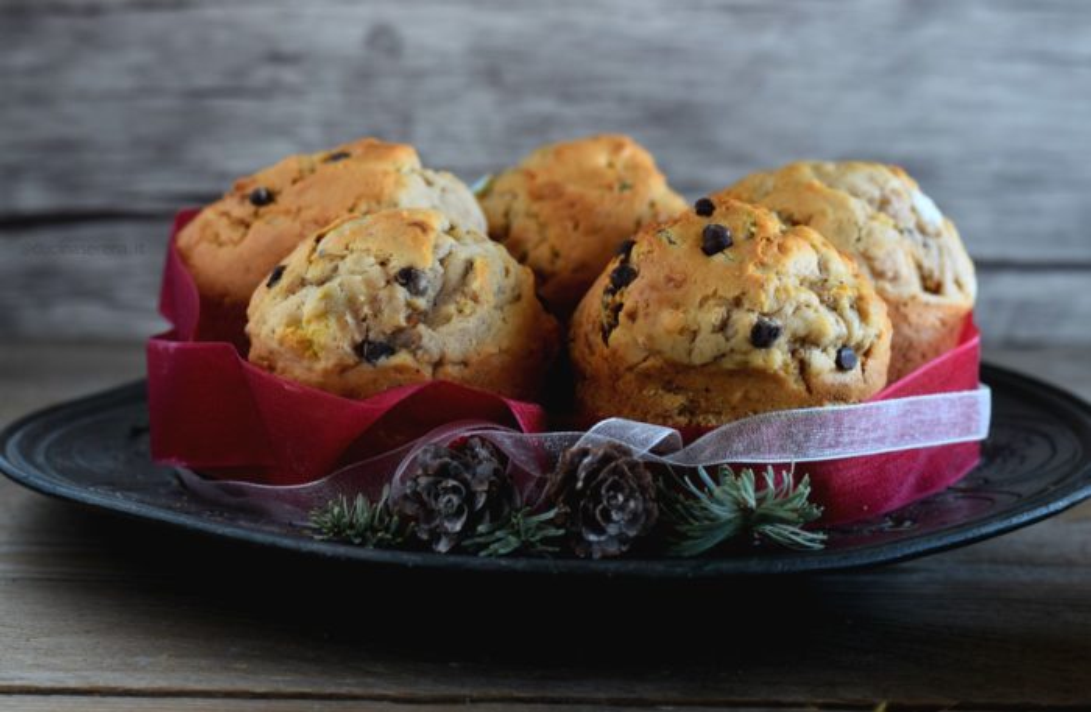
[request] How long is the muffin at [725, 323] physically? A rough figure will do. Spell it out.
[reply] Seven centimetres
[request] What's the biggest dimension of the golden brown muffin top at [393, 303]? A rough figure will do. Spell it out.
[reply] Seven centimetres
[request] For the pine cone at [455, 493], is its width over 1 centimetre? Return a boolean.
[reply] True
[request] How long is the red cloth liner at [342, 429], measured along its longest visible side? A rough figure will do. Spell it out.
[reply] Twenty centimetres
